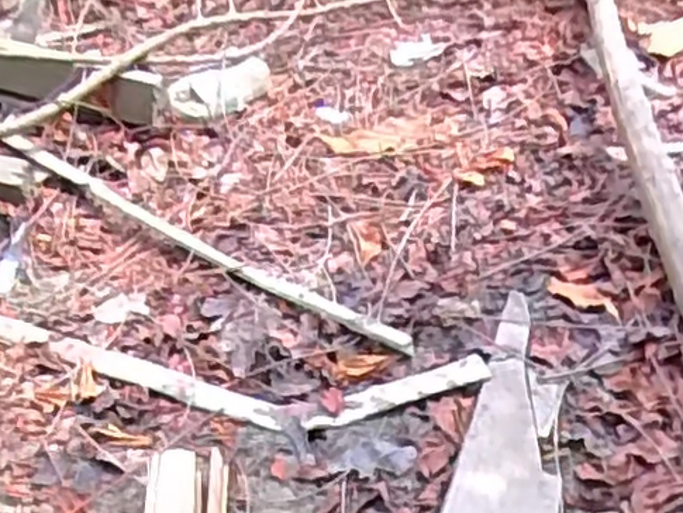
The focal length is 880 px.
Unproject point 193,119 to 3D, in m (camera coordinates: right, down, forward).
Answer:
(-0.243, -0.224, 1.449)

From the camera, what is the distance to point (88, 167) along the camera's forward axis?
4.540 ft

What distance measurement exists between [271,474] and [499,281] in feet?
1.308

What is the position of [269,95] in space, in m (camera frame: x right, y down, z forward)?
(-0.125, -0.277, 1.533)

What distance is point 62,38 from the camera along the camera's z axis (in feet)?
5.864

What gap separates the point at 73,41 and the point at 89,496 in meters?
1.244

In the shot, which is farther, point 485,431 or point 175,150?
point 175,150

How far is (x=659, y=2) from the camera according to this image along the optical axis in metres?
1.813

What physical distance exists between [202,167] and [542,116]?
545 millimetres

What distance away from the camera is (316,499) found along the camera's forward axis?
80.3cm

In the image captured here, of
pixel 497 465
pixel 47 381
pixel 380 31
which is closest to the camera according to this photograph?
pixel 497 465

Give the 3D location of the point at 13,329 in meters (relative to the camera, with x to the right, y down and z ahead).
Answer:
(-0.386, 0.085, 1.018)

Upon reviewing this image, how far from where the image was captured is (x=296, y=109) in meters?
1.501

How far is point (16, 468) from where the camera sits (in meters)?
0.839

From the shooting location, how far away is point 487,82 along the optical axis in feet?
5.061

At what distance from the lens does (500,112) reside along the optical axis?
145.6cm

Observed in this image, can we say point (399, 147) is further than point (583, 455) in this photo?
Yes

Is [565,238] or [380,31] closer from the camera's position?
[565,238]

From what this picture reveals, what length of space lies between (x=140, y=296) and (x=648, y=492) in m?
0.620

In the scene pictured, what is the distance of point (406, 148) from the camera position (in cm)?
137.5

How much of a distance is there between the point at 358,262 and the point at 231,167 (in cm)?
33.4

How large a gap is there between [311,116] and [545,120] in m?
0.377

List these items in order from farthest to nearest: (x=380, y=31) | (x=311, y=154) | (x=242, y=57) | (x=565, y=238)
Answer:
(x=380, y=31), (x=242, y=57), (x=311, y=154), (x=565, y=238)
